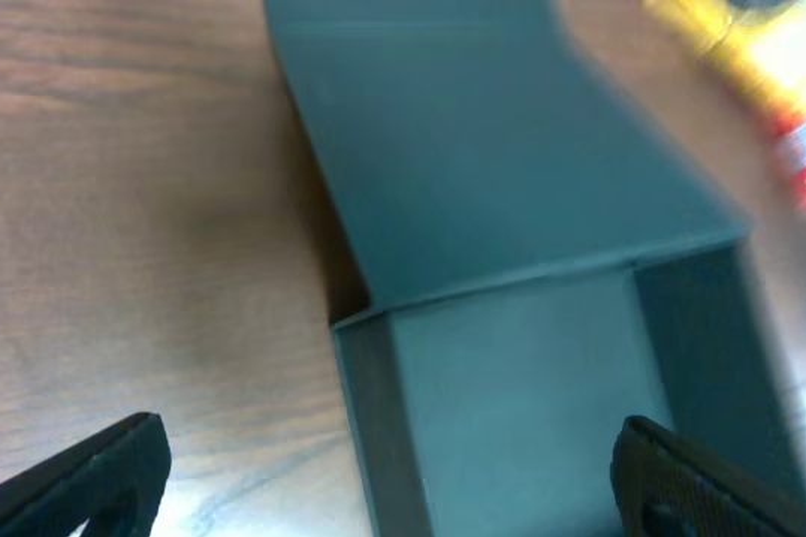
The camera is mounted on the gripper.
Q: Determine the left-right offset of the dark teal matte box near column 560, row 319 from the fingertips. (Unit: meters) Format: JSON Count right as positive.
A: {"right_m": 0.105}
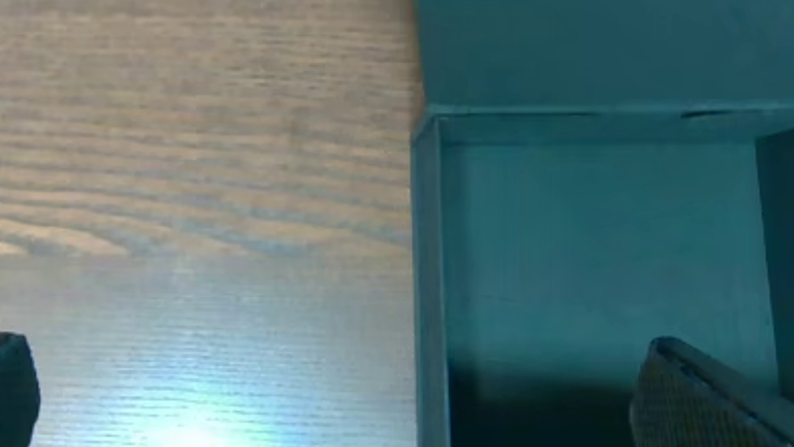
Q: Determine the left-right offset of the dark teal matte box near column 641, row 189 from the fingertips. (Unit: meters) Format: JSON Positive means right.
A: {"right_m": 0.177}
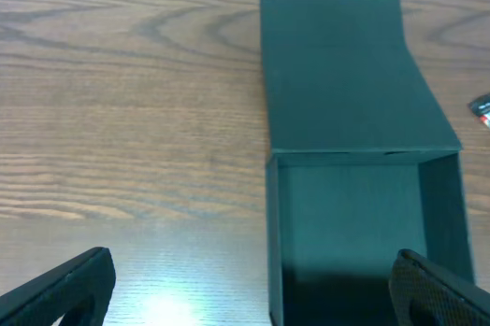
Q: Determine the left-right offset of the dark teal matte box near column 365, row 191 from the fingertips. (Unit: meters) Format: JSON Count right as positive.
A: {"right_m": 0.145}
